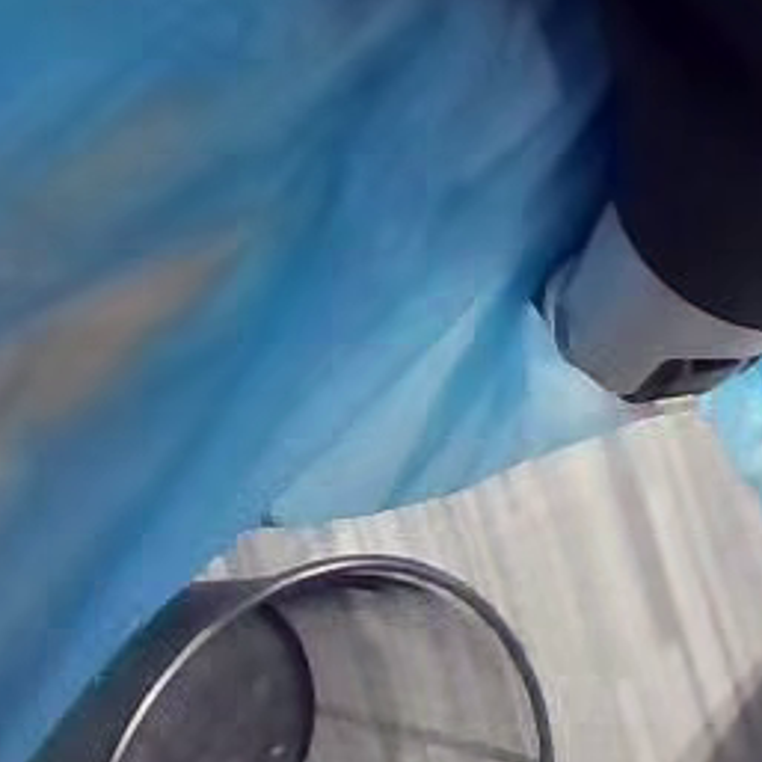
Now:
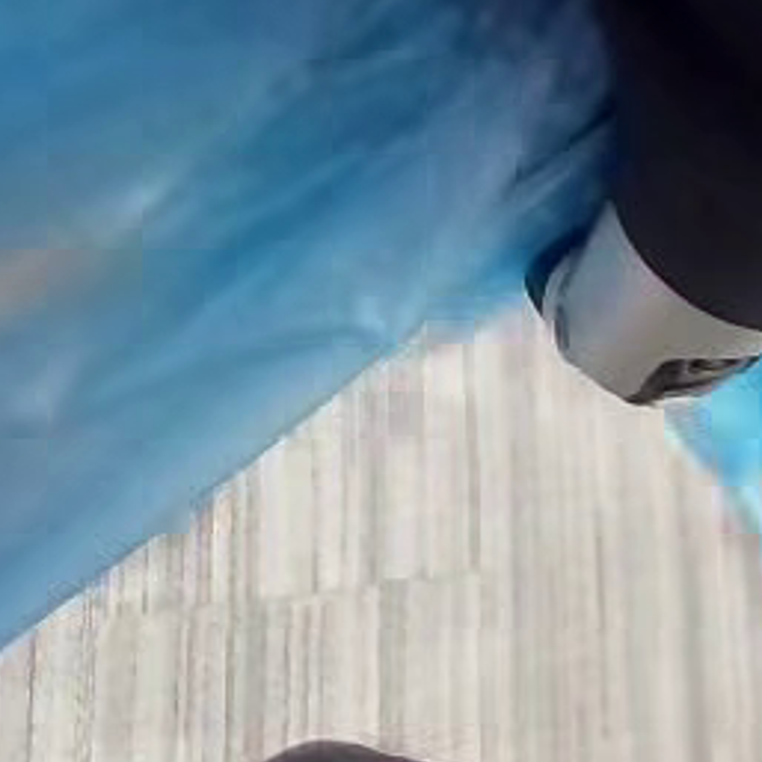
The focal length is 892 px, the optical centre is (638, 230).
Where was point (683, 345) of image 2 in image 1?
on the gripper
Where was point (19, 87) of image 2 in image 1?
out of view
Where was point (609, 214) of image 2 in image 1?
on the gripper
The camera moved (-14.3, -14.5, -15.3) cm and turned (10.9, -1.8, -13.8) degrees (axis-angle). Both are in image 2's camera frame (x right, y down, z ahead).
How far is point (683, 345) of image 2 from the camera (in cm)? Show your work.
Match in image 1: it moves with the camera, so can't triangulate
Estimated depth ≈ 10.3 cm
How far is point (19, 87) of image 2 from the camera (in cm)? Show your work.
Match in image 1: out of view, so can't triangulate
Estimated depth ≈ 9.1 cm
